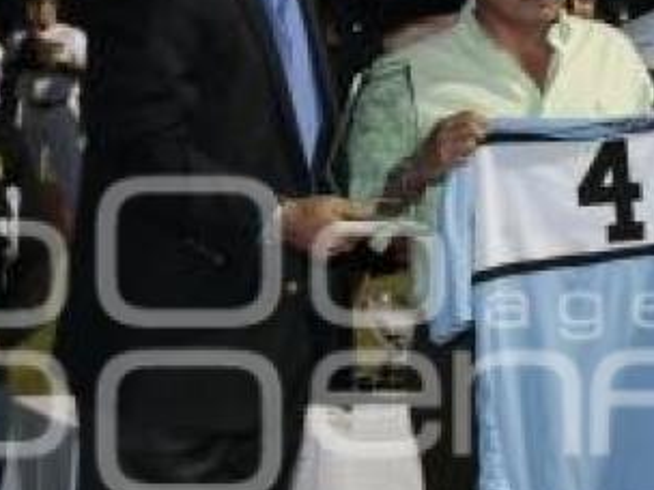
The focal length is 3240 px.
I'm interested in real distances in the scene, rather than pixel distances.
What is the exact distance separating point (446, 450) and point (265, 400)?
22.8 inches

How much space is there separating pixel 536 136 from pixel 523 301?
1.23 feet

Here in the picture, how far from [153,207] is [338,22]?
94.6 ft

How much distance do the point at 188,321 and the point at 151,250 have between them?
168 millimetres

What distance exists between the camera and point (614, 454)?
7.35 meters

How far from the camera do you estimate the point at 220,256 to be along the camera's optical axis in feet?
22.3

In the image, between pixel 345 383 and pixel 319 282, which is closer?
pixel 319 282

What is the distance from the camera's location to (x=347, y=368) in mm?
8978

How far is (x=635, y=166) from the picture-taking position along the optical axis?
736 centimetres

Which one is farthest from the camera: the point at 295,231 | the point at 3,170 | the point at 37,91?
the point at 37,91

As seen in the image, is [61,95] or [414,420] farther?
[61,95]

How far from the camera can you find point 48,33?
28.4 meters

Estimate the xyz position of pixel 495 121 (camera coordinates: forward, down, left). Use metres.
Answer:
(7.28, -0.28, -0.38)

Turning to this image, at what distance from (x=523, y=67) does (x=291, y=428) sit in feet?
3.46

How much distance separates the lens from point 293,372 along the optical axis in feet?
22.9

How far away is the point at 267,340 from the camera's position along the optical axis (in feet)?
22.7

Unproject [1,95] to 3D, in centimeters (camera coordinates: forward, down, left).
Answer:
(2788, -127, 277)

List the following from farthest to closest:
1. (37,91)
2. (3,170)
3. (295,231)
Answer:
(37,91)
(3,170)
(295,231)

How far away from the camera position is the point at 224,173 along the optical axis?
6.80 metres

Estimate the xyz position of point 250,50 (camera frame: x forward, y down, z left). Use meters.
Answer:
(6.86, -0.41, 0.16)

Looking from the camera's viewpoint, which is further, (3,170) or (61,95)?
(61,95)

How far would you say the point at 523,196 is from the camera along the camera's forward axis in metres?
7.32

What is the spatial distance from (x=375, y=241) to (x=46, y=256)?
1.41m
